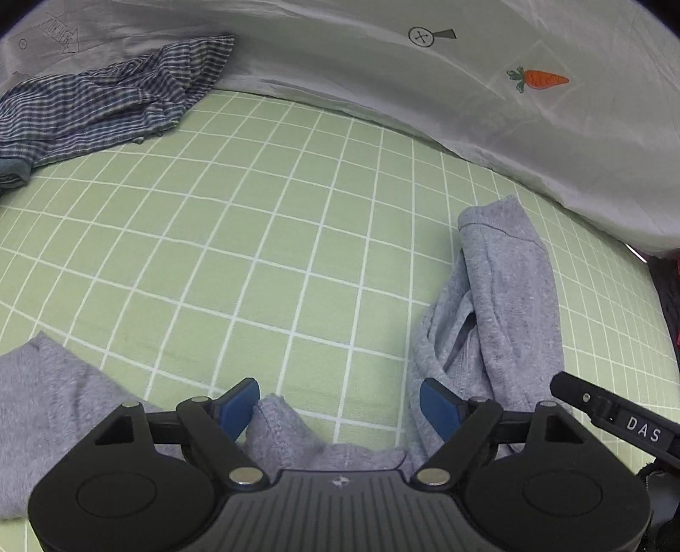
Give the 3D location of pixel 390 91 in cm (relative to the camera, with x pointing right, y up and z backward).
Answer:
(6.1, 26.1, -31.1)

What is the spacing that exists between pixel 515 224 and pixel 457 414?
205 millimetres

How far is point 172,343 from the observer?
0.177 metres

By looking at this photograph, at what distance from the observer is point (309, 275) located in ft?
0.724

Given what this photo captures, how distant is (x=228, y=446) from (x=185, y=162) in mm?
270

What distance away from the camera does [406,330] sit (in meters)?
0.219

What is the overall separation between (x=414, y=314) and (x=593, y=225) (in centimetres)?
42.9

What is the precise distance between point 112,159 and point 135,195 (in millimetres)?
79

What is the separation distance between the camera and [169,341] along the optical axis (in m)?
0.177

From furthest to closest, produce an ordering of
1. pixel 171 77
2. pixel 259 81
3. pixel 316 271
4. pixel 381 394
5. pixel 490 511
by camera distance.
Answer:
pixel 259 81, pixel 171 77, pixel 316 271, pixel 381 394, pixel 490 511

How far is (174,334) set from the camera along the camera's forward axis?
0.179 m

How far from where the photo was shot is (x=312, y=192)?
0.851 ft

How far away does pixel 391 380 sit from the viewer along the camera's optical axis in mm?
199

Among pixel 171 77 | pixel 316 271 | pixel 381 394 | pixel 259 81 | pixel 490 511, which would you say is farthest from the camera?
pixel 259 81

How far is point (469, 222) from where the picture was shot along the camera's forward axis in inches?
9.06

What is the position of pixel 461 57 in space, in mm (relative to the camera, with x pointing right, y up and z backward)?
(133, 275, -245)

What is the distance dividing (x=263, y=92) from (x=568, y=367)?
0.458 m

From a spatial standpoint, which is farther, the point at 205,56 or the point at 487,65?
the point at 205,56

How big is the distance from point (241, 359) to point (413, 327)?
0.119 m

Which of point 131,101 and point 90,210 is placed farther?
point 131,101

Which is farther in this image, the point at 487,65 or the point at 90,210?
the point at 487,65

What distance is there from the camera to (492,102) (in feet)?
0.927

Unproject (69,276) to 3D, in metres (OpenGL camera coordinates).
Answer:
(-0.205, 0.025, -0.175)
